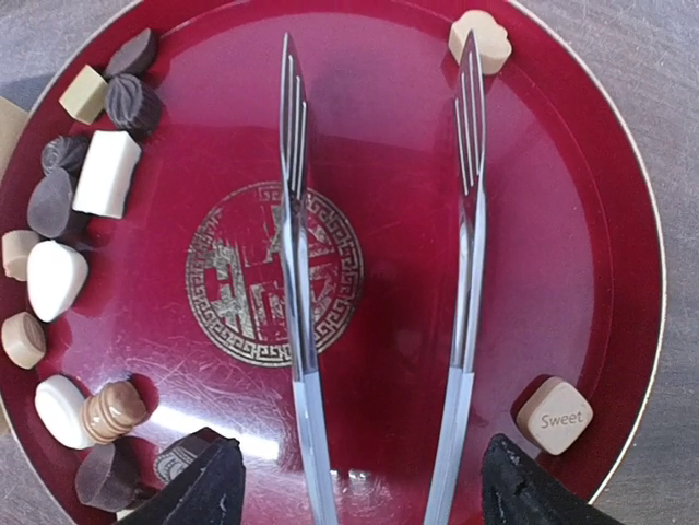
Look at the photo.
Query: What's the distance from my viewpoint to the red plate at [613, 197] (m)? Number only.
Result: 0.127
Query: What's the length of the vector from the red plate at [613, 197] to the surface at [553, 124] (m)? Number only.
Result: 0.041
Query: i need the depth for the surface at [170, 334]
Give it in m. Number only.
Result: 0.134
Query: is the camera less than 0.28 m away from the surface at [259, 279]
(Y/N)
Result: Y.
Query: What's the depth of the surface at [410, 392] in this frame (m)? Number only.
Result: 0.129
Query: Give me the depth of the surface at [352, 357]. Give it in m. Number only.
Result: 0.131
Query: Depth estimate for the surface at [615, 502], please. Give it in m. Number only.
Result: 0.120
